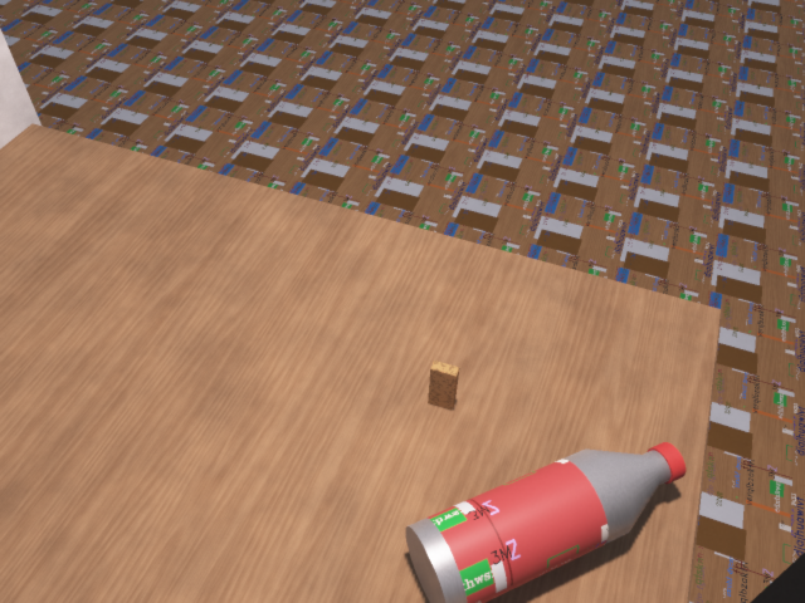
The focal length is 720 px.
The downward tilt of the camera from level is 48 deg.
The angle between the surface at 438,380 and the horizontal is 90 deg.
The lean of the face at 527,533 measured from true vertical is 65 deg.
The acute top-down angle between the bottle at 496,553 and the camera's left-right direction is 25 deg.
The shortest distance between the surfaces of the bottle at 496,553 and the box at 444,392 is 3.8 inches.
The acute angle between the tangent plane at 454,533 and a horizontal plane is 10 deg.
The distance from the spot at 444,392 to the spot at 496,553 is 6.5 inches.
